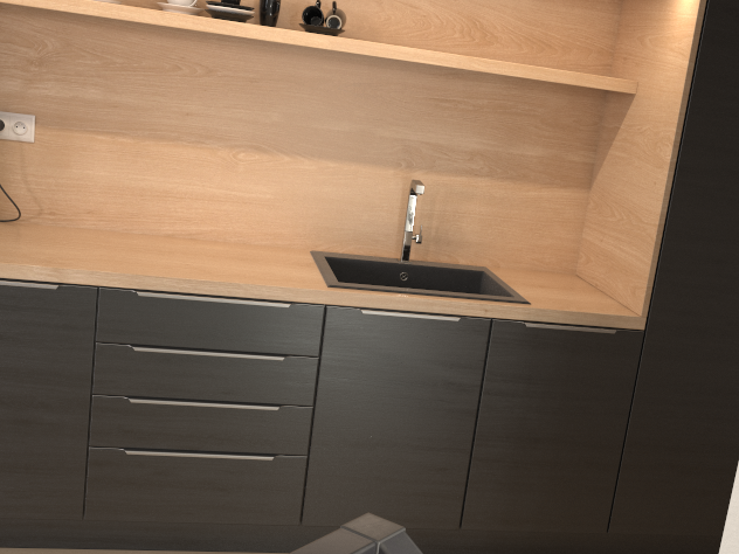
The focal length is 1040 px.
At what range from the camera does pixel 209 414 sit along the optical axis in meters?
3.01

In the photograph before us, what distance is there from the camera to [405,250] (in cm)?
350

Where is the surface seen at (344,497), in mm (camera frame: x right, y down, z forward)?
(-75, 667, 3134)

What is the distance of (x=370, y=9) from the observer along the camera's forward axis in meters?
3.41

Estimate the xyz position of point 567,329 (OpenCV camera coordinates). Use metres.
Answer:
(0.60, 0.16, 3.11)

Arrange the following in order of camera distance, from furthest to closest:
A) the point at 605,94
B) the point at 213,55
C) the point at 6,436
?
the point at 605,94
the point at 213,55
the point at 6,436

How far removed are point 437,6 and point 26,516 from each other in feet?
6.62

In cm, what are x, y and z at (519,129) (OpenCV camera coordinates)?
(52, -51, 357)

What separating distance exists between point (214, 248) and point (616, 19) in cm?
157

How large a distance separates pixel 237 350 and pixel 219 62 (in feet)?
3.21

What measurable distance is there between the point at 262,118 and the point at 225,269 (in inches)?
23.9

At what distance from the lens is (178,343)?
295 cm

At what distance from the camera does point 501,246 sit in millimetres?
3657

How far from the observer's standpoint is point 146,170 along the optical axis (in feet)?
11.2

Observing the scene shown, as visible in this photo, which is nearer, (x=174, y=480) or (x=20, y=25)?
(x=174, y=480)

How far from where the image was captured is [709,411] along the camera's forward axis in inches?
129

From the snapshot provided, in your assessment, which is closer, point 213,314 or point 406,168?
point 213,314

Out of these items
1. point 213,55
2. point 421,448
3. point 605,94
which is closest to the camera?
point 421,448

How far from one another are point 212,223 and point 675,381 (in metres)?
1.59

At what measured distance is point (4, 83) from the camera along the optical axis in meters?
3.29

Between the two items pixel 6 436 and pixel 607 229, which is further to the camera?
pixel 607 229

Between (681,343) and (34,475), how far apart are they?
1959mm

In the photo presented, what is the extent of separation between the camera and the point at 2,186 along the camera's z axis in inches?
132
